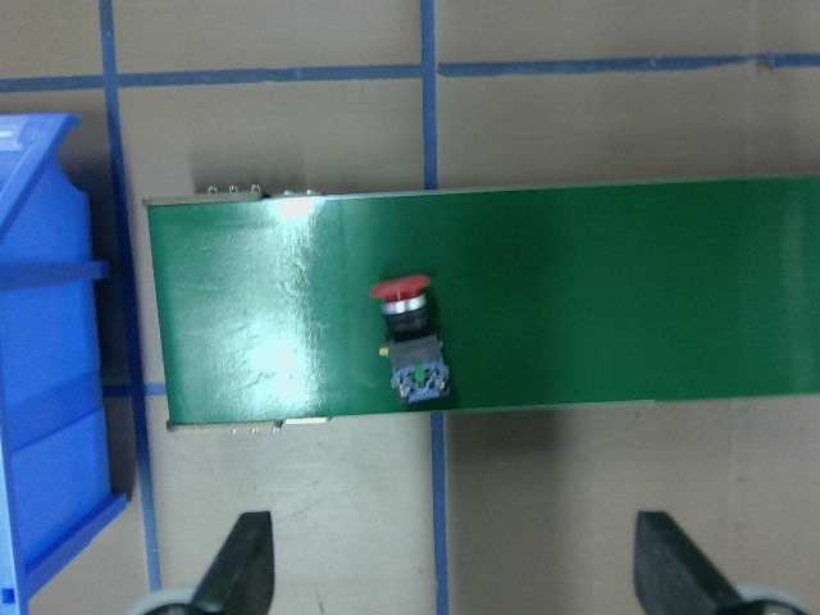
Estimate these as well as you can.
[request] How far should you strafe to line up with the red-capped button? (in metres)
[reply] To be in line with the red-capped button, the fingertips should slide 0.021 m left.
[request] if the hand moves 0.44 m straight ahead, does it still fall short of the red-capped button
[reply] Nope.
